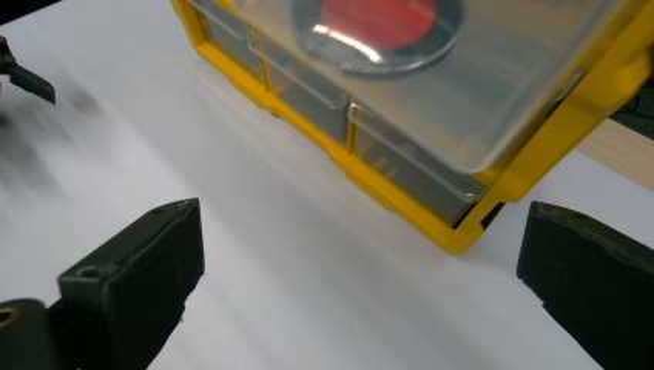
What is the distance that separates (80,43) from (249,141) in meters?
0.30

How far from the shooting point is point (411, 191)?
0.30m

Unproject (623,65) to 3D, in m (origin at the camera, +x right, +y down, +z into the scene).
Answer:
(0.112, -0.045, 0.124)

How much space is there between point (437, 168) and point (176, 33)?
16.17 inches

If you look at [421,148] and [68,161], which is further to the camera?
[68,161]

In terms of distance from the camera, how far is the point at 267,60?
312 mm

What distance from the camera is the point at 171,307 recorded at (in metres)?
0.08

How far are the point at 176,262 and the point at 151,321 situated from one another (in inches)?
0.53

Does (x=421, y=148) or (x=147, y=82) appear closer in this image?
(x=421, y=148)

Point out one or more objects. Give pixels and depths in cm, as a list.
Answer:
- pale wooden board [616,151]: 38.1 cm

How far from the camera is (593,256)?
0.07 m

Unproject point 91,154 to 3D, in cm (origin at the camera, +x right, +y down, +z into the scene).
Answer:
(-25.5, -3.4, 36.2)

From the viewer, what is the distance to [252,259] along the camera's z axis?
0.30 metres

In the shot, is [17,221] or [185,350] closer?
[185,350]

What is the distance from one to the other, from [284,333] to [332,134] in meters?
0.18

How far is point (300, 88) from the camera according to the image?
1.034ft

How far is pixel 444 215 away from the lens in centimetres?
28.3

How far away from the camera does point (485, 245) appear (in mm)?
306
